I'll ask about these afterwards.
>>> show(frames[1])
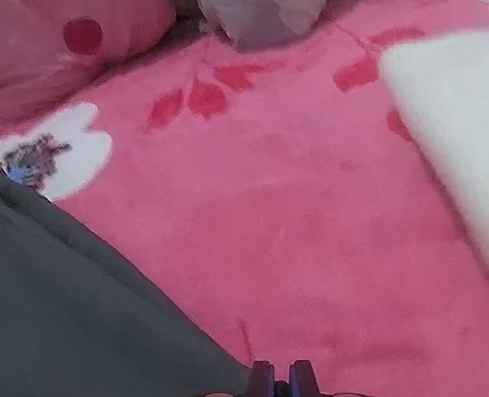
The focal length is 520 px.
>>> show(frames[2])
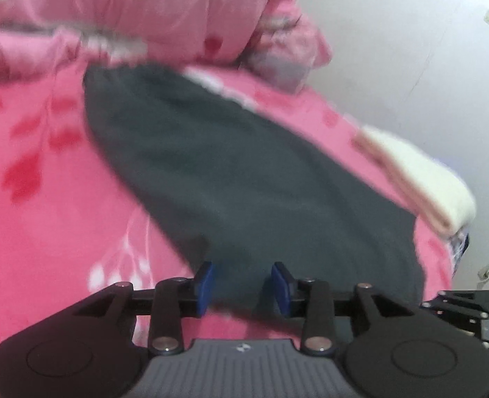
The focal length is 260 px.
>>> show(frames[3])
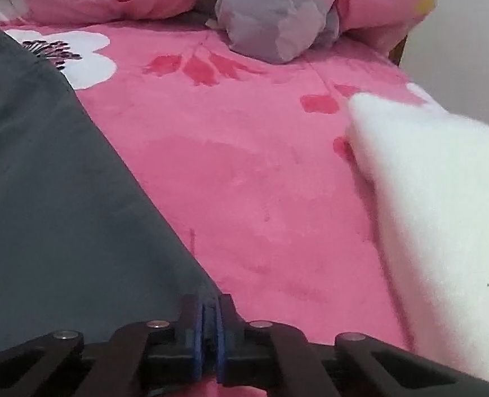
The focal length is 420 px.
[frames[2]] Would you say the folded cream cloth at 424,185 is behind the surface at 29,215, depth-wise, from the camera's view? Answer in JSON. {"answer": true}
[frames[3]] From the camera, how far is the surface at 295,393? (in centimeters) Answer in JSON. {"answer_cm": 6.7}
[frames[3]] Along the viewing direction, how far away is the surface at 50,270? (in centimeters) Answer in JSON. {"answer_cm": 16.7}
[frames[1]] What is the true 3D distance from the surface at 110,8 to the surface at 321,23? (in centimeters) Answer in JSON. {"answer_cm": 22.7}
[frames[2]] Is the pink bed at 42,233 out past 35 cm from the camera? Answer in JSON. {"answer": false}
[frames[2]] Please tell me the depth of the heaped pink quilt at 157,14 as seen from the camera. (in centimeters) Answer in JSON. {"answer_cm": 39.2}
